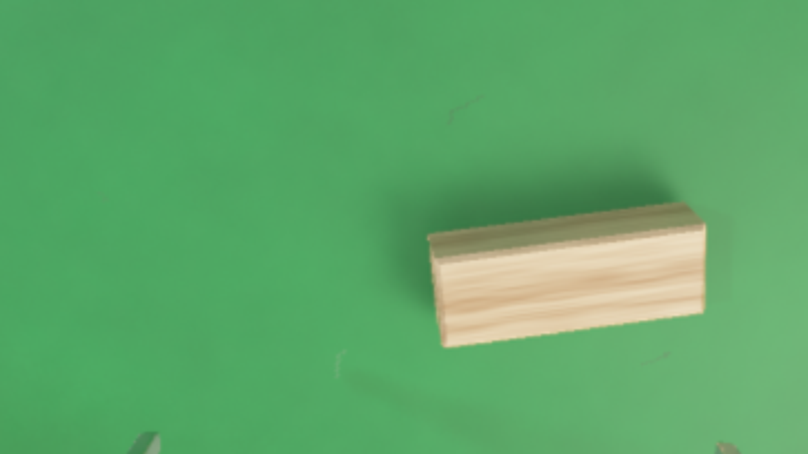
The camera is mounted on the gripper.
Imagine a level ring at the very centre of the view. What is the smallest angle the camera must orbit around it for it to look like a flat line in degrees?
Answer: 65 deg
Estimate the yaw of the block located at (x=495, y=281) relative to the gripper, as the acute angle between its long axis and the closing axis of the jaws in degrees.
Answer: 6 deg
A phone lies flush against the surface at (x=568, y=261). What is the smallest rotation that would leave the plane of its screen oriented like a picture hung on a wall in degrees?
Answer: 90 deg
